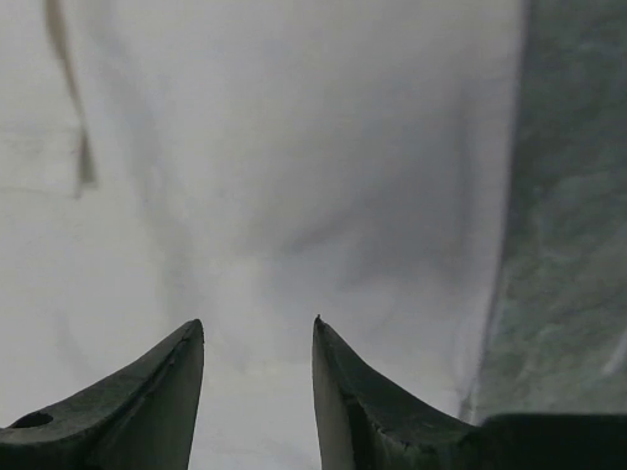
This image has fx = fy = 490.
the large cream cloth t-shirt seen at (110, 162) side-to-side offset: Left 50 mm.
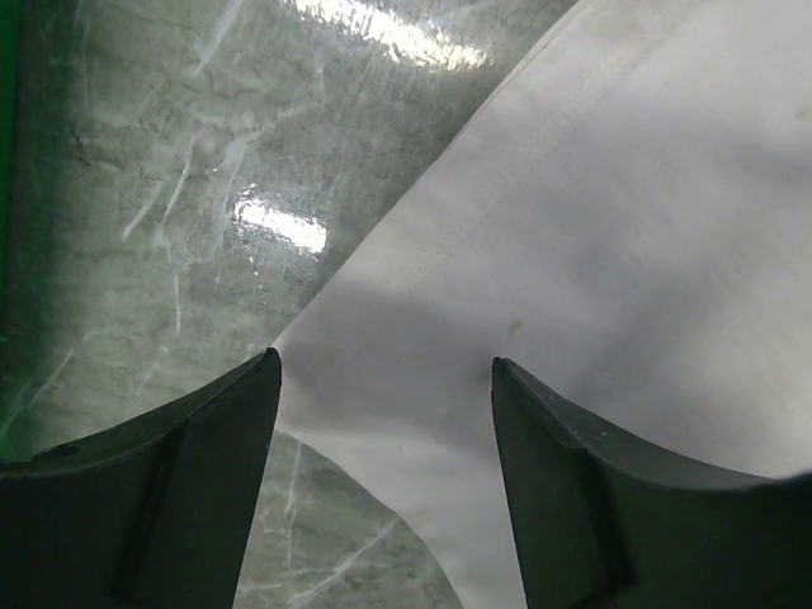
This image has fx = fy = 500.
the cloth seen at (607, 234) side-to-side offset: Right 62 mm.
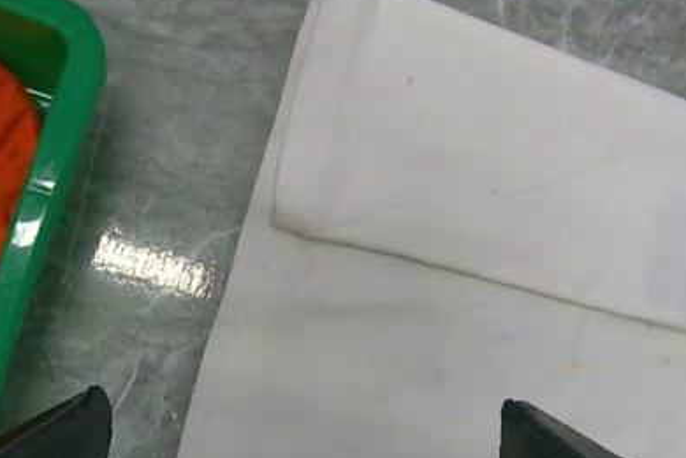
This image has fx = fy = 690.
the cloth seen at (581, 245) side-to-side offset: Right 122 mm.
